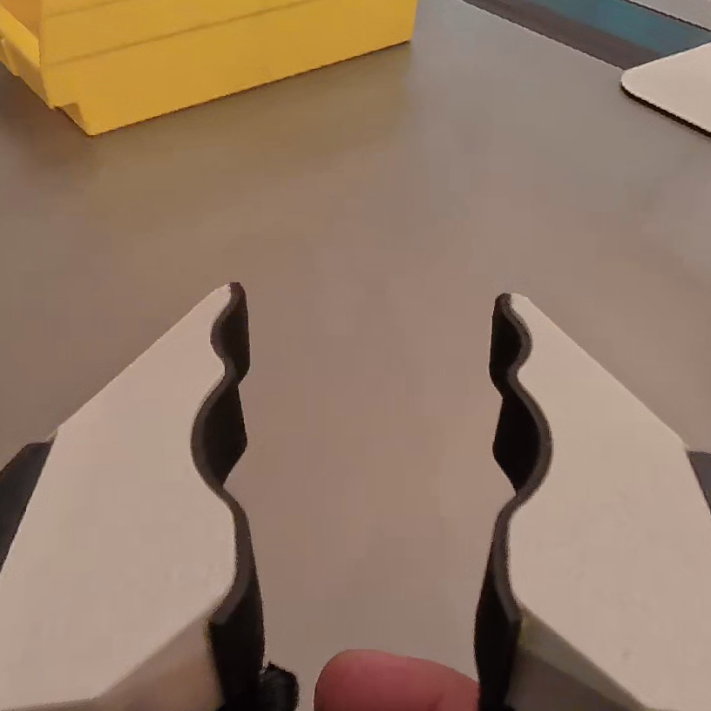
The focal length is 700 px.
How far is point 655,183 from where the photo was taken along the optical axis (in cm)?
41.2

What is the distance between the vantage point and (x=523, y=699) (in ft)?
0.241

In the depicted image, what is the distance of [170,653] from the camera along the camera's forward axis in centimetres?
6.6

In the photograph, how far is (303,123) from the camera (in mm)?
466

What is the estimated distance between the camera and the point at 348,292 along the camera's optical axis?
34.3cm

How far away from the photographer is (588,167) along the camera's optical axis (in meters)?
0.425

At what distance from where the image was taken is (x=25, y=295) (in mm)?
342

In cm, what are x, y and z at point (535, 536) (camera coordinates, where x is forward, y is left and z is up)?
(7.8, -2.1, -2.1)

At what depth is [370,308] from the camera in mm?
335

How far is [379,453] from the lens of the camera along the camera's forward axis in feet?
0.898
